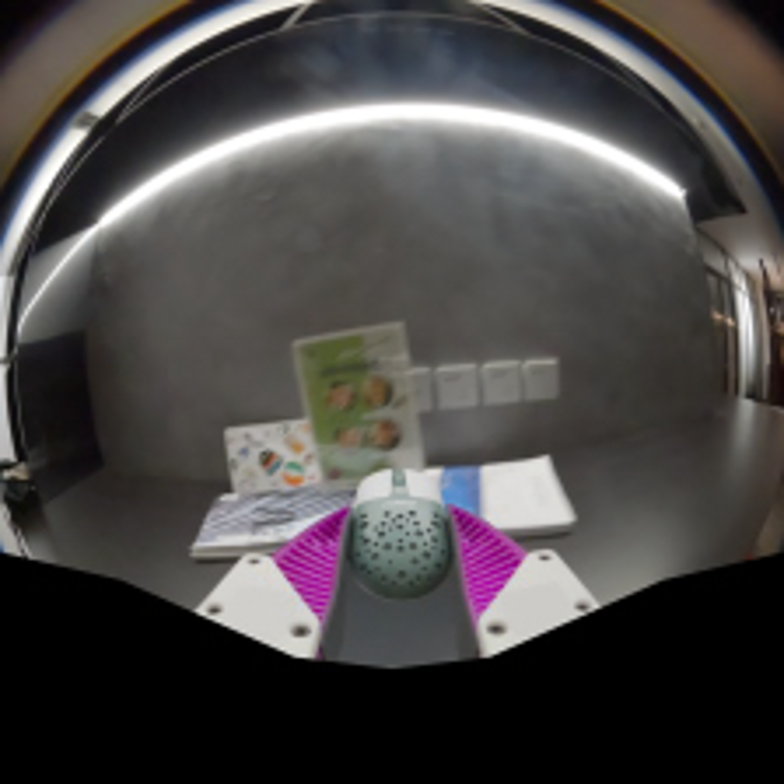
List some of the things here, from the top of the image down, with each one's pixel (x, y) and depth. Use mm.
- white wall socket: [418, 376]; 638 mm
- white wall socket: [540, 379]; 640 mm
- white wall socket: [456, 383]; 640 mm
- white wall socket: [502, 383]; 641 mm
- green paper brochure: [355, 383]; 568 mm
- white patterned card: [264, 456]; 620 mm
- blue and white booklet: [516, 498]; 464 mm

